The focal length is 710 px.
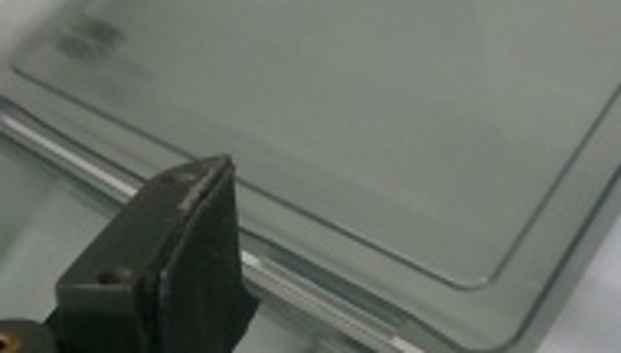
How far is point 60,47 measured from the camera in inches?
10.39

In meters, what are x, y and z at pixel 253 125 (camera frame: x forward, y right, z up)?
(0.202, -0.015, 0.014)

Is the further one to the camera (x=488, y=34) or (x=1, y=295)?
(x=1, y=295)

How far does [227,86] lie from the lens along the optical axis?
0.704ft

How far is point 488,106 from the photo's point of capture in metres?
0.169

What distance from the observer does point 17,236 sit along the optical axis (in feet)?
0.687

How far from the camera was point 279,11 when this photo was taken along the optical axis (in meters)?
0.220

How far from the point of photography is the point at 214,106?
213 millimetres

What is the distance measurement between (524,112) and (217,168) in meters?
0.090

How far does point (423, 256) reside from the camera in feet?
0.512

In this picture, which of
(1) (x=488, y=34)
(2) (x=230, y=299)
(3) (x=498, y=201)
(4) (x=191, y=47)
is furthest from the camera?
(4) (x=191, y=47)

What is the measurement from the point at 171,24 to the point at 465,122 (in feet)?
0.375

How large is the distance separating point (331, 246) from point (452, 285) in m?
0.031

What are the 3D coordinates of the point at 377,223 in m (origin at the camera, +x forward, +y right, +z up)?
(0.166, 0.016, -0.011)

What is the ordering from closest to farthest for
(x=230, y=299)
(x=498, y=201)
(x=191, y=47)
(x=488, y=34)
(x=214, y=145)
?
(x=230, y=299) < (x=498, y=201) < (x=488, y=34) < (x=214, y=145) < (x=191, y=47)

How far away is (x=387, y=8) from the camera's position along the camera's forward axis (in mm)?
200

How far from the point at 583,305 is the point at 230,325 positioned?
0.077 metres

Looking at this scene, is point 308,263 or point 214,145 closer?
point 308,263

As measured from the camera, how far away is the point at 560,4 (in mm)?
173

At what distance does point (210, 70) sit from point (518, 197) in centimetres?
10.7

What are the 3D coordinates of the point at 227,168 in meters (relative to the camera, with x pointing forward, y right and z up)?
(0.101, -0.011, 0.001)

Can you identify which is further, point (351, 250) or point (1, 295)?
point (1, 295)
